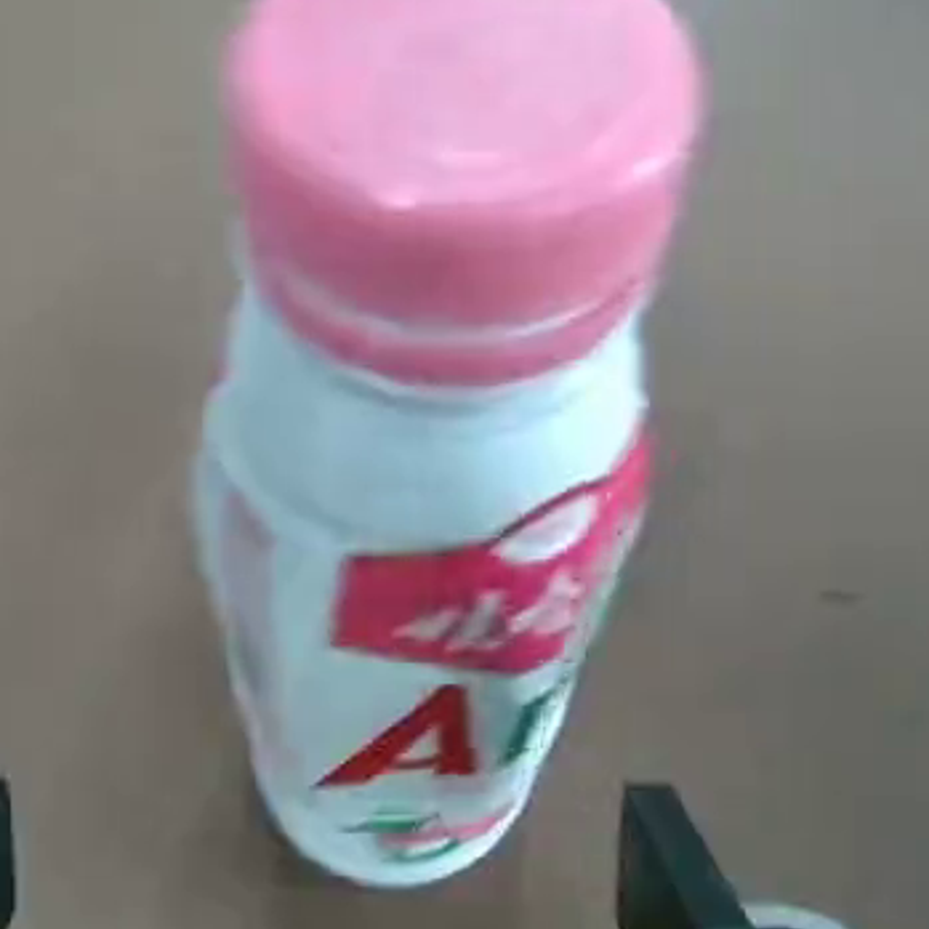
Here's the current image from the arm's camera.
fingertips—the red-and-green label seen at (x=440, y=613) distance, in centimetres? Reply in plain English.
From the end effector fingertips to the red-and-green label seen at (x=440, y=613) it is 5.3 cm.
